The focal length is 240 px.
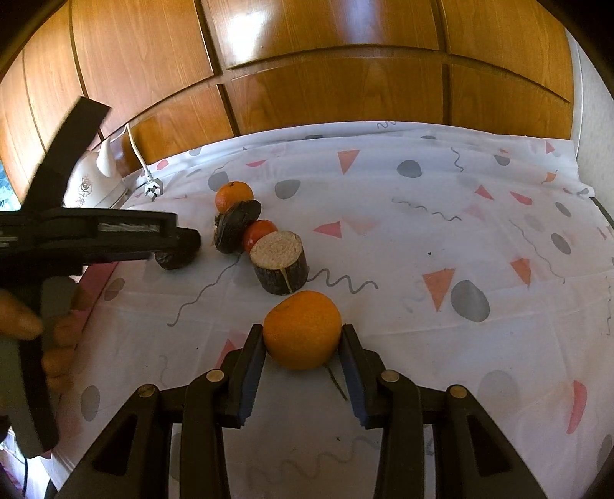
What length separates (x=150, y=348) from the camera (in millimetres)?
134

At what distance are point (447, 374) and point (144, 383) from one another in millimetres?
180

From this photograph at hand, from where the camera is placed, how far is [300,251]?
0.472ft

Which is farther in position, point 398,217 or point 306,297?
point 398,217

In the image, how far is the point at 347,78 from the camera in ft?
0.94

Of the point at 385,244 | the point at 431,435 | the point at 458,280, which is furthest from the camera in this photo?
the point at 385,244

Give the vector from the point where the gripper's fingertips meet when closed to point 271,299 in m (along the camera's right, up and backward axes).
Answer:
(-0.021, 0.015, -0.022)

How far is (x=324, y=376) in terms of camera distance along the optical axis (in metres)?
0.11

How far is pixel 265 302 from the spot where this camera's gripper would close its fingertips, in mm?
36

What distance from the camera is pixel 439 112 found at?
29.0 cm

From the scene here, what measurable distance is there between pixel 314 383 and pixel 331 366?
1.3 cm

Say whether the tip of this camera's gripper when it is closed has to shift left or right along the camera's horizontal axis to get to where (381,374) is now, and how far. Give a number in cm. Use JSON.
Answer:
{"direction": "right", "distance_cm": 2.8}

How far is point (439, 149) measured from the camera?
0.699ft

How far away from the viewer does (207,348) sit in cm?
13.1

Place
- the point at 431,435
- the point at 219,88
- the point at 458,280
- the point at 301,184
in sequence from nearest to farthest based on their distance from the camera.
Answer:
the point at 431,435 → the point at 458,280 → the point at 301,184 → the point at 219,88

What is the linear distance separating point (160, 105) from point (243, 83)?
19.0 centimetres

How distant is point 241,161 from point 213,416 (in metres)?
0.35

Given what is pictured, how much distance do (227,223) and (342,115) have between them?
305mm

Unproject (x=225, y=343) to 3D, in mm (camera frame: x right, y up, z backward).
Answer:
(-46, -46, -132)

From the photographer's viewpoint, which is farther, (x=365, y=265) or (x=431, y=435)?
(x=365, y=265)

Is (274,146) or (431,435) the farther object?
(274,146)

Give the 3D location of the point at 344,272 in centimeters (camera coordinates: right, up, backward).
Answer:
(2.8, -0.4, -15.6)

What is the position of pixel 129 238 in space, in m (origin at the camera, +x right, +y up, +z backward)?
(-0.088, 0.015, -0.097)

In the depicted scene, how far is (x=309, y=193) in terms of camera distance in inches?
9.11

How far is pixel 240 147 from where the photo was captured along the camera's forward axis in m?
0.37

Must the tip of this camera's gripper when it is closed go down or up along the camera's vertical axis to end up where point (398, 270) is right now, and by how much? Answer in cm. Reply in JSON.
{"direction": "up", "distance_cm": 3.5}

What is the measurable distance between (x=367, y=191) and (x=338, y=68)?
0.819 ft
